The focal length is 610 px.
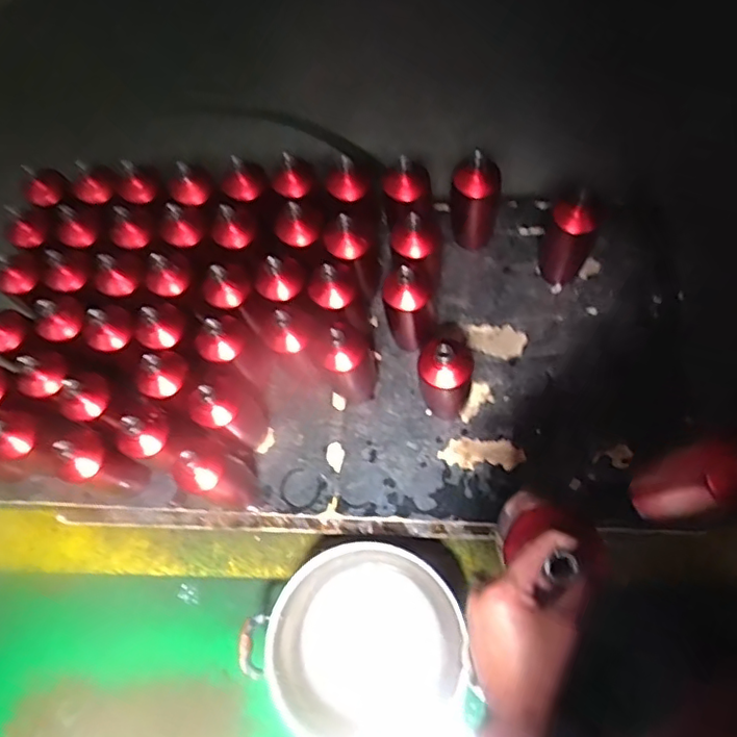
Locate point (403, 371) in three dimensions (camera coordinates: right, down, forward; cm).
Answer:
(6.2, 0.5, 109.0)

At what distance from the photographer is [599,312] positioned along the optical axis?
1.087 meters

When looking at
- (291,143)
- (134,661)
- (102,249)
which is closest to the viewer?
(102,249)

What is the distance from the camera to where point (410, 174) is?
101.5 centimetres

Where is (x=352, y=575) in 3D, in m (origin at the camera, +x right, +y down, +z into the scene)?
(-0.029, 0.368, 1.086)

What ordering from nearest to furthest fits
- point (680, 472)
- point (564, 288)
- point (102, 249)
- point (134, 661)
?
point (680, 472) → point (102, 249) → point (564, 288) → point (134, 661)

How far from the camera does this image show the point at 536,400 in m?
1.038

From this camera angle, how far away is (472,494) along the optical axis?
0.984 meters

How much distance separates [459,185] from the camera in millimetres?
1010

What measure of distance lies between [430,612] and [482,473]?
0.287 m

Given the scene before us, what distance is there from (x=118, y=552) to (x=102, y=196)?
75.5 centimetres

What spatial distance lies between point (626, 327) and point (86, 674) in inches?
49.90

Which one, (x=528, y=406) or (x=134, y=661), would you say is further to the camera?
(x=134, y=661)

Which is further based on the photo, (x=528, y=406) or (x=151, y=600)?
(x=151, y=600)

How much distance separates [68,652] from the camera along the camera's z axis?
4.180ft

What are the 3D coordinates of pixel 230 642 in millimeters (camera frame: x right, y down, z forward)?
(-276, 550, 1223)

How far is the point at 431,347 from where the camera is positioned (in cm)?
90.0

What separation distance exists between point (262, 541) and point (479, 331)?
0.648 metres

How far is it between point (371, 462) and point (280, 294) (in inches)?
12.39

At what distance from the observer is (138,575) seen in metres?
1.318

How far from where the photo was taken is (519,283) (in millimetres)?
1130

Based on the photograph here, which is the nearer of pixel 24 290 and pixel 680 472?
pixel 680 472

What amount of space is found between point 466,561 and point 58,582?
34.63 inches
